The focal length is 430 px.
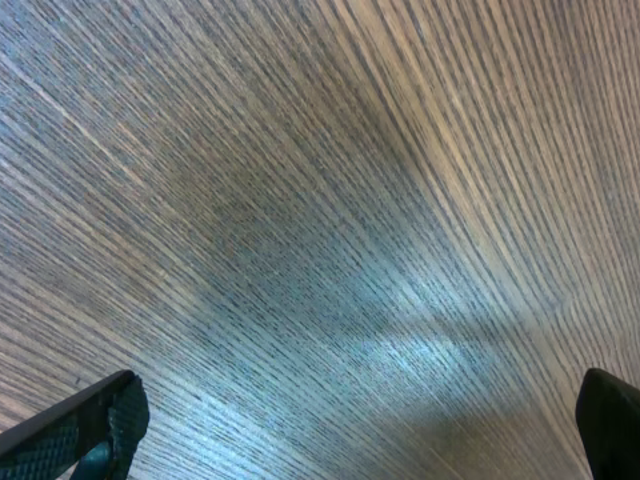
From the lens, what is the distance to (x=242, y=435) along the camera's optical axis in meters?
0.141

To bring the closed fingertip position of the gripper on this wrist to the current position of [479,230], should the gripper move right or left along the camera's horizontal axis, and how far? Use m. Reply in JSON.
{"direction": "right", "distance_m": 0.039}

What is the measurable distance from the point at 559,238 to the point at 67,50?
0.139 m

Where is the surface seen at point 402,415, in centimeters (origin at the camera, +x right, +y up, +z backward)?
(3.0, -6.4, -15.4)

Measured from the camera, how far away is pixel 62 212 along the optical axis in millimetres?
100

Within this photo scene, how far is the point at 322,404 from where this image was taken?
0.468 feet

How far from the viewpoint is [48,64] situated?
0.286ft

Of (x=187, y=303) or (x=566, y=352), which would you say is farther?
(x=566, y=352)

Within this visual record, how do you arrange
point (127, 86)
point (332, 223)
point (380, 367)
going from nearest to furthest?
point (127, 86) < point (332, 223) < point (380, 367)

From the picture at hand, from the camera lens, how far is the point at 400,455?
164 mm

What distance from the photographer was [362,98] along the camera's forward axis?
4.00 inches

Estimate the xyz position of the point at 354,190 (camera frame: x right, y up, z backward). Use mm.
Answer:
(9, 13, -112)

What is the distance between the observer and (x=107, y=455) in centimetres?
8.7

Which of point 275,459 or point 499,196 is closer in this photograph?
point 499,196

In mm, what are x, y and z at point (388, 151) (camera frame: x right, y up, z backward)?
(18, 23, -109)

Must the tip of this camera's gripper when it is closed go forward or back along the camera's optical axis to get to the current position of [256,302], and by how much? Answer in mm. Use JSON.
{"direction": "forward", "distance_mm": 25}

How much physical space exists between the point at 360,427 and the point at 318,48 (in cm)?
12.3

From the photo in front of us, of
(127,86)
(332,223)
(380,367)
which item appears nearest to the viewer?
(127,86)

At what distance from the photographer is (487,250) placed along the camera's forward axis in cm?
12.9

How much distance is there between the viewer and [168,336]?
0.390ft

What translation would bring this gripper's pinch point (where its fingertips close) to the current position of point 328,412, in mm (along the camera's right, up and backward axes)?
(-5, -24, -50)

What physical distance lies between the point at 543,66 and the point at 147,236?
108mm

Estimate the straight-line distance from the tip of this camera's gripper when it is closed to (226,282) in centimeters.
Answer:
4.5

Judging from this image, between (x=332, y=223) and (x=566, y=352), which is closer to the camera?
(x=332, y=223)

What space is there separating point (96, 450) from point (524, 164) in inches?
4.82

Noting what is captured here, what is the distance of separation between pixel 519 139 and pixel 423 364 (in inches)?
3.13

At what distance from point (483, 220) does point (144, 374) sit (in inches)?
4.13
